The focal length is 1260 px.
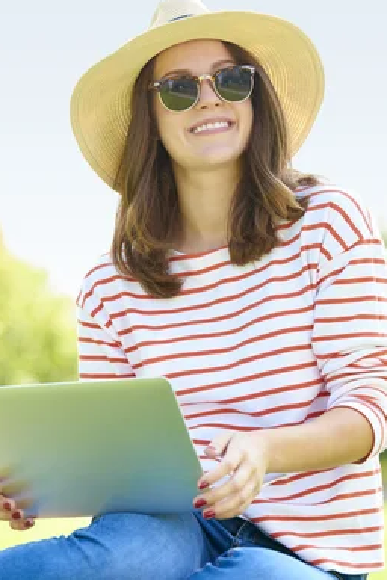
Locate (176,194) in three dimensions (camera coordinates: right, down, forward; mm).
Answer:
(-58, -318, 4189)

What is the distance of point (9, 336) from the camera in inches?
1073

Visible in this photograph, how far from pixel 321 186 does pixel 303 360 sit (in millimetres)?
576

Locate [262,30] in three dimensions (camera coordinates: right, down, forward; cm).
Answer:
(21, -81, 397)

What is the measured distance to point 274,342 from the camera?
3619mm

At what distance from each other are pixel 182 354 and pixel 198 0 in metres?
1.23

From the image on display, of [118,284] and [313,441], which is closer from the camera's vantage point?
[313,441]

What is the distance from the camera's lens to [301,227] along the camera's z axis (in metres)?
3.73

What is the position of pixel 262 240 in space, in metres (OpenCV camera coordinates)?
(0.20, -0.14, 3.73)

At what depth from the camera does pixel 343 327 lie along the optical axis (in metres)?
3.52

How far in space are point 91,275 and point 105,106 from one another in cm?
58

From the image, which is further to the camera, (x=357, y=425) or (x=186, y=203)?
(x=186, y=203)

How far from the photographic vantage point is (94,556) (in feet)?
10.2

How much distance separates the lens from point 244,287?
3.75 metres

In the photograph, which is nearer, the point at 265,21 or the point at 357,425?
the point at 357,425

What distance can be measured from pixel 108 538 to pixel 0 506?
0.51 metres

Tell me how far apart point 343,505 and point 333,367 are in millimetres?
381

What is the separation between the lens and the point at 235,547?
3.46 m

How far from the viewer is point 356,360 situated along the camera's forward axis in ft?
11.4

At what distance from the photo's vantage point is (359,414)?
10.9 feet

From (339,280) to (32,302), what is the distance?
81.9 ft
